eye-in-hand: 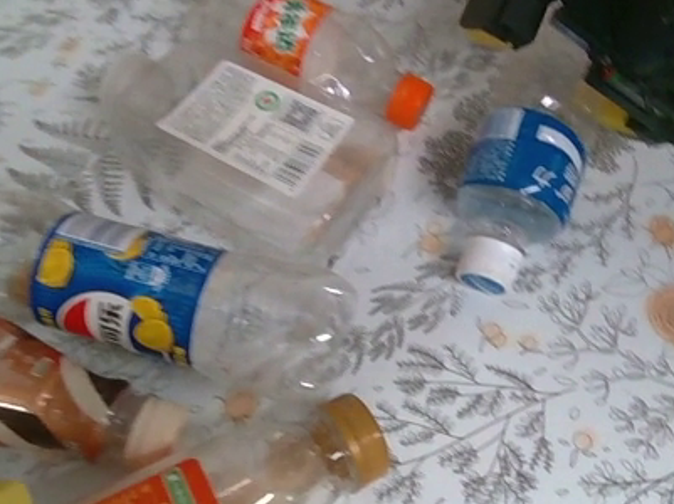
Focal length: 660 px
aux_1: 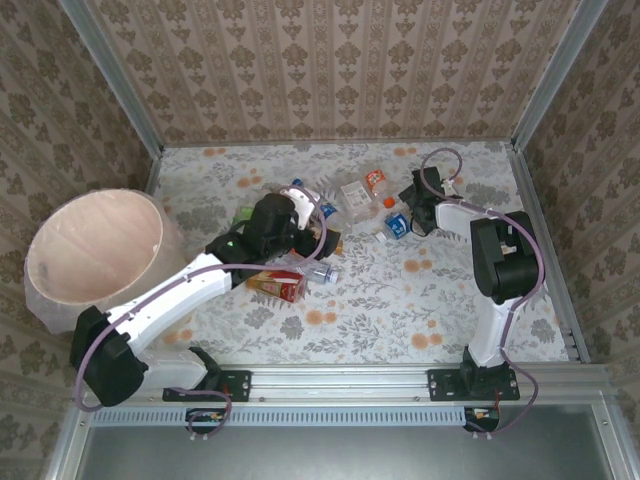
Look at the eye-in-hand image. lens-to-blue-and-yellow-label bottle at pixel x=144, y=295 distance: 28.1 cm
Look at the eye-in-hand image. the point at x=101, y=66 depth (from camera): 43.0 cm
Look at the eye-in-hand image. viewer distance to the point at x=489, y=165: 32.4 cm
